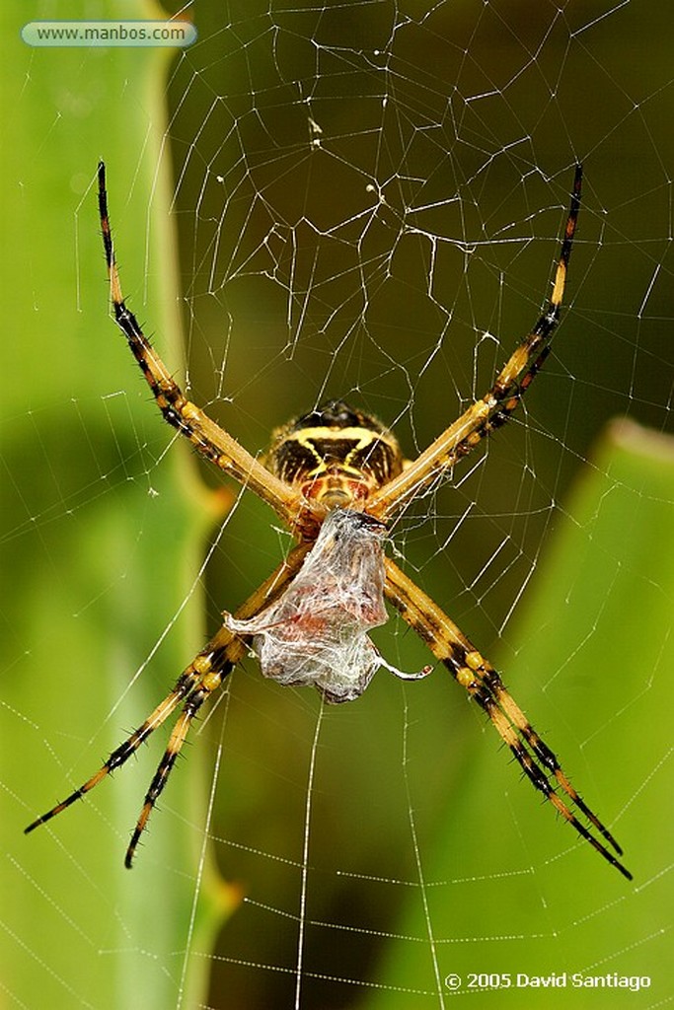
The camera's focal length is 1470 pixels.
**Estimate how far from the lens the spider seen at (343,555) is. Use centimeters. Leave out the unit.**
9.6

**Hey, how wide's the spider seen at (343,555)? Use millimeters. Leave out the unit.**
43

